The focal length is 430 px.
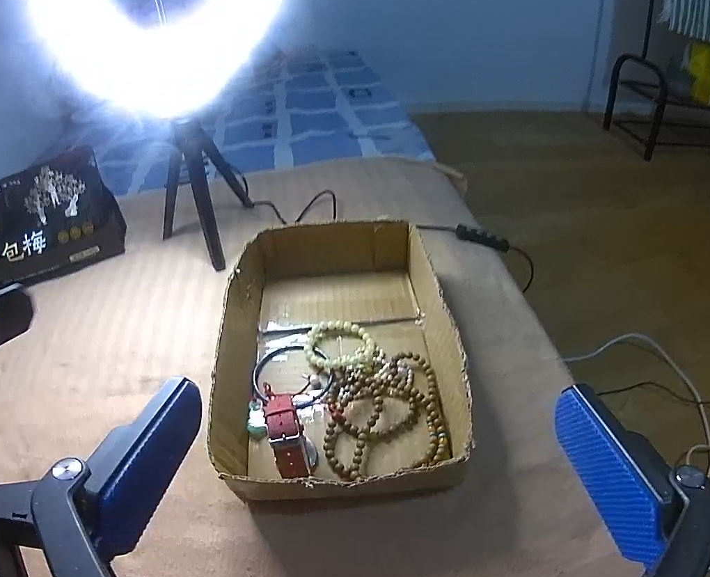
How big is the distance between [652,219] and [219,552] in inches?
54.30

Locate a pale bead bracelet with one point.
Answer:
(340, 342)

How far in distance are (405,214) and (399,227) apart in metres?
0.14

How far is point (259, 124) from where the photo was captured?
2.892 feet

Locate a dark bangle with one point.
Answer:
(274,365)

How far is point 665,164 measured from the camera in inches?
53.42

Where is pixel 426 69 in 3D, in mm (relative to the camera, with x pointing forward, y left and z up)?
(1638, -299, 929)

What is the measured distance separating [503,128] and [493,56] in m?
0.35

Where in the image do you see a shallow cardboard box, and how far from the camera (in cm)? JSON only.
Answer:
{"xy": [432, 291], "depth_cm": 36.8}

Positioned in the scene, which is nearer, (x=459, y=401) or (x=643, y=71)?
(x=459, y=401)

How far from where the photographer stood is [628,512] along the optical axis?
6.6 cm

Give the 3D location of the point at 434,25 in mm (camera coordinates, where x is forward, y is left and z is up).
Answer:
(1501, -321, 1079)

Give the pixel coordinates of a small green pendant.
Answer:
(255,420)

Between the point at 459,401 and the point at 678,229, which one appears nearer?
the point at 459,401

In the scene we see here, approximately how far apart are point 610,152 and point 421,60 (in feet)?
2.88

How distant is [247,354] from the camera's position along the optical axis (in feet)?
1.21

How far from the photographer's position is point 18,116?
82.0 cm

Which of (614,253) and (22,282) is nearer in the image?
(22,282)

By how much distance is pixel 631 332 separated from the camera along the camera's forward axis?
31.08 inches

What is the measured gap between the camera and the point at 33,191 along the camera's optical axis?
438 millimetres

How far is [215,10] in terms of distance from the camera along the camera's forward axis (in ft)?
1.11

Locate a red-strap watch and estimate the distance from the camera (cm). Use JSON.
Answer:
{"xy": [286, 432], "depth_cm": 26.4}
